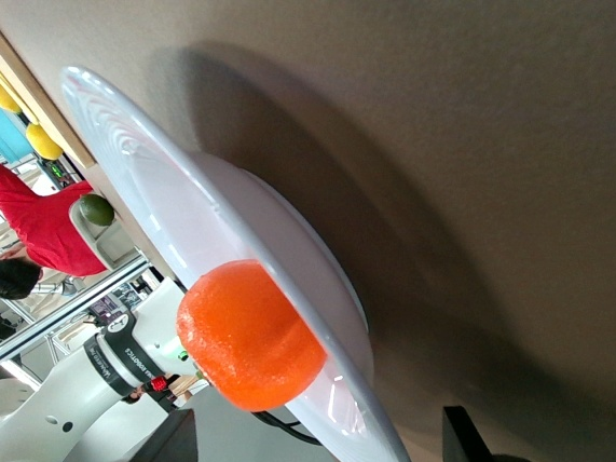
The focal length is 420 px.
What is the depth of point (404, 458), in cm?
11.0
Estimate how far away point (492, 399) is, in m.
0.135
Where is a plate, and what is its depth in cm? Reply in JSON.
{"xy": [207, 194], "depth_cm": 9.0}
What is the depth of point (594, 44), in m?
0.054
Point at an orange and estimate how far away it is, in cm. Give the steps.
Position in the image: (241, 329)
Edges: (202, 278), (291, 398)
Size in the image = sqrt((291 - 202)^2 + (398 - 278)^2) = 149 px
True size ≈ 6.6 cm
Depth = focal length * true size / size in the image = 420 * 6.6 / 149 = 18.6 cm
